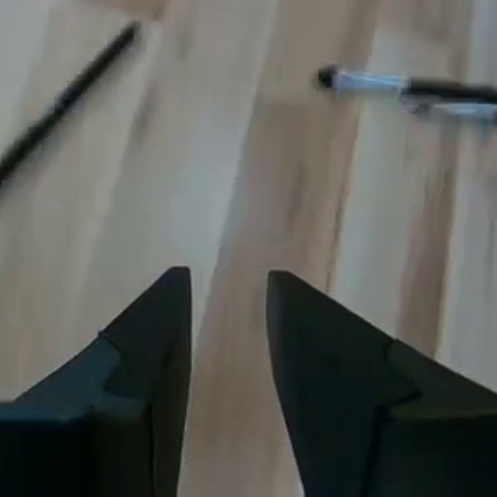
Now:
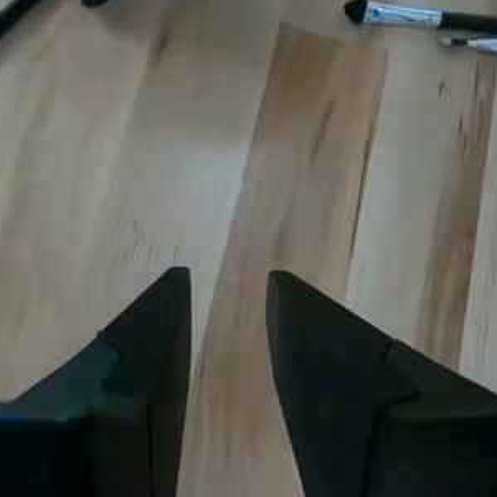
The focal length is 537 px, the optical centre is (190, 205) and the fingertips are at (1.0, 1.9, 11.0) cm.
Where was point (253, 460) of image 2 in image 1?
out of view
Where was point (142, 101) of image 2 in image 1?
[125, 174]
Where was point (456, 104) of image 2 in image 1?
[423, 164]
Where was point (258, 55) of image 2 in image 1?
[235, 121]
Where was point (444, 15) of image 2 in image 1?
[411, 81]
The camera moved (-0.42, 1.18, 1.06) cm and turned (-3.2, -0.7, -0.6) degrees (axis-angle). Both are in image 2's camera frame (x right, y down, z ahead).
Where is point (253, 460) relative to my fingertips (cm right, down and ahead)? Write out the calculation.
Same point in image 1: out of view, so can't triangulate
Estimated depth ≈ 16.4 cm
Right of the camera = (x − centre x) × depth ÷ focal length = (253 − 190) × 16.4 ÷ 537 = 1.9 cm
Down from the camera = (y − centre y) × depth ÷ focal length = (460 − 205) × 16.4 ÷ 537 = 7.8 cm
From the fingertips = (right, down, depth) − fingertips = (1.9, 7.8, 16.4) − (1.0, 1.9, 11.0) = (0.9, 5.9, 5.4) cm
Between the fingers? no
